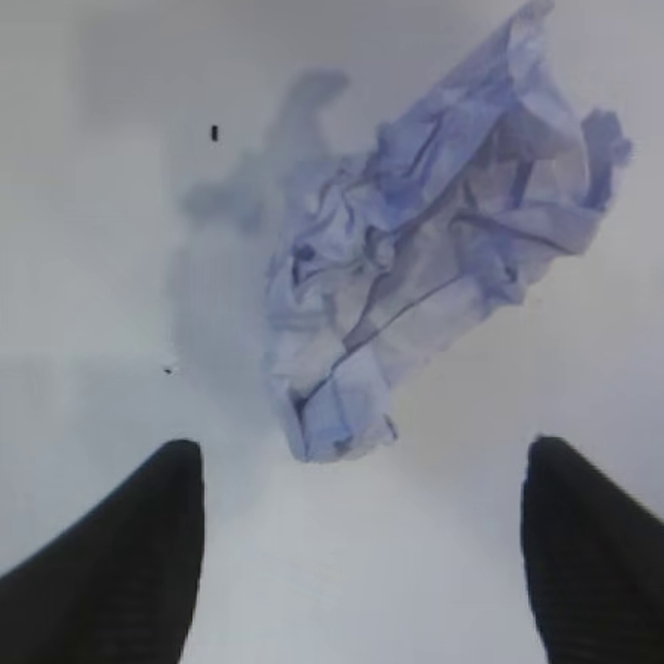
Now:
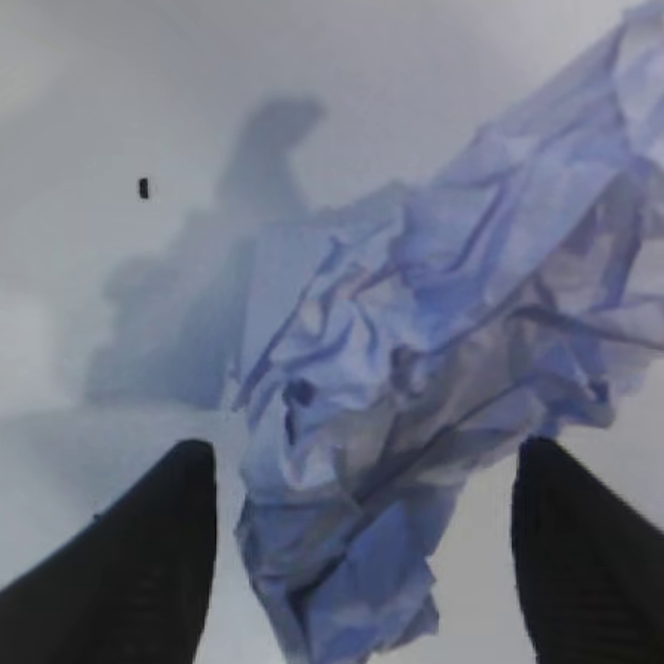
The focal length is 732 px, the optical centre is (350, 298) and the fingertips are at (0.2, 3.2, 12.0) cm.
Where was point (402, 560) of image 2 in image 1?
[369, 386]
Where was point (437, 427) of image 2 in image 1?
[404, 301]
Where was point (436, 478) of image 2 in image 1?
[403, 345]
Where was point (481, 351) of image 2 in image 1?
[431, 242]
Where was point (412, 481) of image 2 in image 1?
[382, 337]
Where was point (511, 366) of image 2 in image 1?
[457, 260]
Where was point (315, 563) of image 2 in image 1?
[311, 379]
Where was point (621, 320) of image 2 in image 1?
[520, 218]
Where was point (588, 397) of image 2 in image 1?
[504, 278]
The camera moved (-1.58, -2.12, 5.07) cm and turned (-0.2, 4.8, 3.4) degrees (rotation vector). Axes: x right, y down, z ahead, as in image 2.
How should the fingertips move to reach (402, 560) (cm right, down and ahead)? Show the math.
In image 1: (369, 386)
Lens distortion: small
With the camera's turn undone = (369, 386) rotated by (0.2, -4.8, -3.4) degrees = (313, 384)
Disparity in y = 384 - 560 = -176 px
Pixels from centre = 384 - 298 = 86 px
Depth = (focal length * move down - pixels from centre * move ahead) / disparity = (732 * (-2.12) - 86 * 5.07) / (-176) = (-1551.84 - 436.02) / (-176) = -1987.86 / (-176) = 11.3 cm
Right of the camera = (x - centre x) * depth / focal length = (402 - 350) * 11.3 / 732 = 0.8 cm
Down from the camera = (y - centre y) * depth / focal length = (560 - 298) * 11.3 / 732 = 4.0 cm
From the fingertips = (right, down, depth) - fingertips = (0.8, 4.0, 11.3) - (0.2, 3.2, 12.0) = (0.6, 0.8, -0.7) cm
Between the fingers? yes
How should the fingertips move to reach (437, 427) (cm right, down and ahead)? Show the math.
In image 1: (404, 301)
Lens distortion: small
With the camera's turn undone = (404, 301) rotated by (0.2, -4.8, -3.4) degrees = (343, 297)
Disparity in y = 297 - 427 = -130 px
Pixels from centre = 297 - 298 = -1 px
Depth = (focal length * move down - pixels from centre * move ahead) / disparity = (732 * (-2.12) - (-1) * 5.07) / (-130) = (-1551.84 - (-5.07)) / (-130) = -1546.77 / (-130) = 11.9 cm
Right of the camera = (x - centre x) * depth / focal length = (437 - 350) * 11.9 / 732 = 1.4 cm
Down from the camera = (y - centre y) * depth / focal length = (427 - 298) * 11.9 / 732 = 2.1 cm
From the fingertips = (right, down, depth) - fingertips = (1.4, 2.1, 11.9) - (0.2, 3.2, 12.0) = (1.2, -1.1, -0.1) cm
Between the fingers? maybe
